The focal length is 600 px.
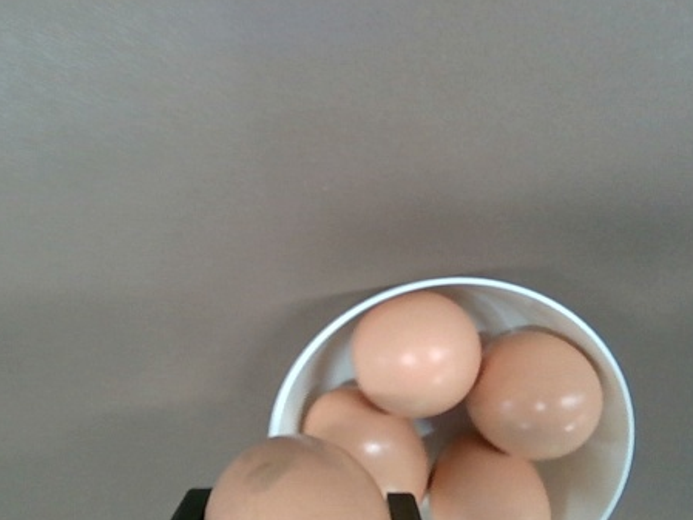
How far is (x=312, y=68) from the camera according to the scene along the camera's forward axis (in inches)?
8.36

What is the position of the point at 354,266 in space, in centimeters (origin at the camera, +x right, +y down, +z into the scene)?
(0.3, 0.3, 22.6)

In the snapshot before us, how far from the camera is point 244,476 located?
0.434 ft

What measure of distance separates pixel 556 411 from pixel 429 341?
0.150 ft

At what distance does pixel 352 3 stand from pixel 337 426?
144 millimetres

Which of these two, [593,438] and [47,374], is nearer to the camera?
[593,438]

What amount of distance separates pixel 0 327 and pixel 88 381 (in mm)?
39

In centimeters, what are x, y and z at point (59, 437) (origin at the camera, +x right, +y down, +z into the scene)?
(-11.9, 7.3, 24.0)

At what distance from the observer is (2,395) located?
0.236 meters

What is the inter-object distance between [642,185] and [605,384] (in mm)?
77

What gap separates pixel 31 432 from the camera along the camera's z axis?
0.240 metres

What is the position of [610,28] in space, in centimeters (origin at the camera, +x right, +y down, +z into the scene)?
(9.1, -7.9, 21.1)

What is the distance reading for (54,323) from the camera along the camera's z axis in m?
0.230

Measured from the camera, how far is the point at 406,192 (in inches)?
8.70

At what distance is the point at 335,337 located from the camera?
0.203 meters

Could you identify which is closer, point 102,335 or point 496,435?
point 496,435

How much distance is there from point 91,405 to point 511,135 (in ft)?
0.634

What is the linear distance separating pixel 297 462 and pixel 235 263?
0.350ft

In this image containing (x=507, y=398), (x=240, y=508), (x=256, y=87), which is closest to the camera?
(x=240, y=508)

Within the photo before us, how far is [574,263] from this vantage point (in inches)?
8.92

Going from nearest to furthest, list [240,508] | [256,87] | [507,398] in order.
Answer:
[240,508] < [507,398] < [256,87]

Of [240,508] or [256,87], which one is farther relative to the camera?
[256,87]

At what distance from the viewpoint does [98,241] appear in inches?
8.81
